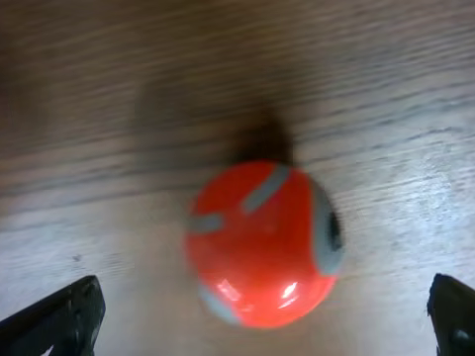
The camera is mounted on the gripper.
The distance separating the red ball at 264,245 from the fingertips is 0.015 meters.
